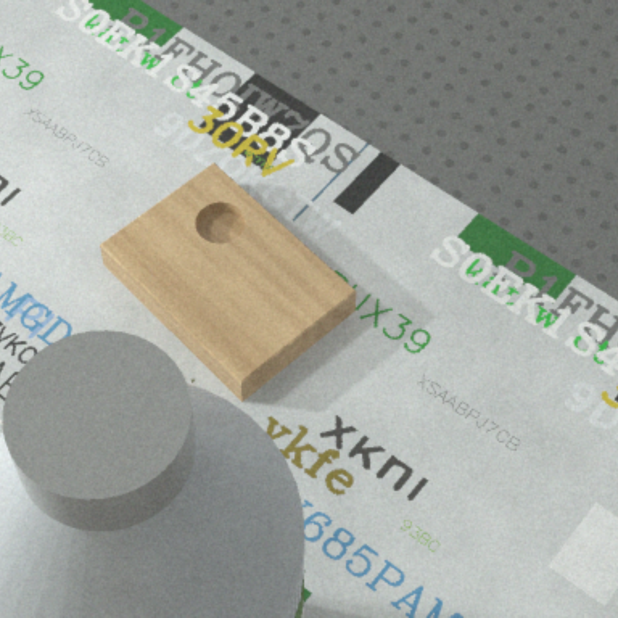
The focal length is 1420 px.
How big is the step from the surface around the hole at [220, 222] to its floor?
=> about 5 mm
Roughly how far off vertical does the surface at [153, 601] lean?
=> about 32 deg
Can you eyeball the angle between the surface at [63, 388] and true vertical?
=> about 90 deg
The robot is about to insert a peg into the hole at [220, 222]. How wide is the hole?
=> about 15 mm
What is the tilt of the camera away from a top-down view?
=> about 31 deg
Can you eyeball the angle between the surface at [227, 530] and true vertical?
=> about 32 deg
